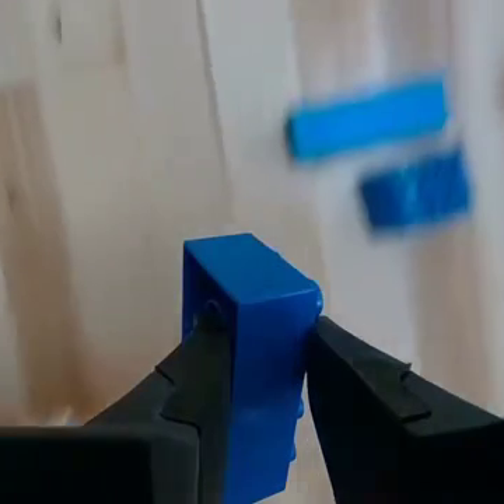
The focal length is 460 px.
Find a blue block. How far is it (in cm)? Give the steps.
Location: (401, 114)
Opposite edges: (287, 138), (446, 102)
Apparent size = sqrt((446 - 287)**2 + (138 - 102)**2) = 163 px
Actual size ~ 7.7 cm
Distance = focal length * actual size / apparent size = 460 * 7.7 / 163 = 21.7 cm
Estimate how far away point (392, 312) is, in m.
0.243
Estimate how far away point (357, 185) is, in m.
0.238
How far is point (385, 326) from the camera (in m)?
0.244
